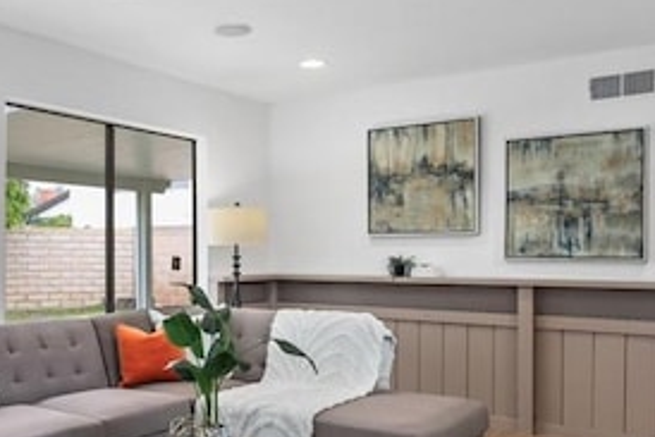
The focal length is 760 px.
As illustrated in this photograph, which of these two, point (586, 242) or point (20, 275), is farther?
point (586, 242)

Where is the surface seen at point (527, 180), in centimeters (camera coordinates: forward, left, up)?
(524, -124, 24)

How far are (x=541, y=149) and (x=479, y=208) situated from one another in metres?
0.54

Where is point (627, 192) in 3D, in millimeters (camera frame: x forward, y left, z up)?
(4965, -1738, 146)

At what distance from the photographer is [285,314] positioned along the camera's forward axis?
4288 mm

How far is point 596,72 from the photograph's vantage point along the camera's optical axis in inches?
201

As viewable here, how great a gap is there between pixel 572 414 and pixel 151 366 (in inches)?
106

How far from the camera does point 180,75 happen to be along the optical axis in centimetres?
521

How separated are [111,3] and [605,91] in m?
3.07

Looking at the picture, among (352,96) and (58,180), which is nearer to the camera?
(58,180)

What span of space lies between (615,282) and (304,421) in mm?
2393

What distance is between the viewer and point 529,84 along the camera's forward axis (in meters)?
5.29

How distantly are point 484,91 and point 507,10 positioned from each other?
1.27 metres

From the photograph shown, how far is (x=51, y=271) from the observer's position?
14.3ft

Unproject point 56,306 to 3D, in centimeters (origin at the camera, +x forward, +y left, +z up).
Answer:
(438, 165, -54)

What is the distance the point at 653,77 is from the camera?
4.95 meters

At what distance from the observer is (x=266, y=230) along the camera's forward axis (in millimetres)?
5544

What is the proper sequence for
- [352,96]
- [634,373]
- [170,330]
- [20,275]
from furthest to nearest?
[352,96], [634,373], [20,275], [170,330]

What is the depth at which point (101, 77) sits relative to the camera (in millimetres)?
4606

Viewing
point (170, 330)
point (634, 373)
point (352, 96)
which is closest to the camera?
point (170, 330)

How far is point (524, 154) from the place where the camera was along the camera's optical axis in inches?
207

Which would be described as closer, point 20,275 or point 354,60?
point 20,275

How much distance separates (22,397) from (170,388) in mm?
789
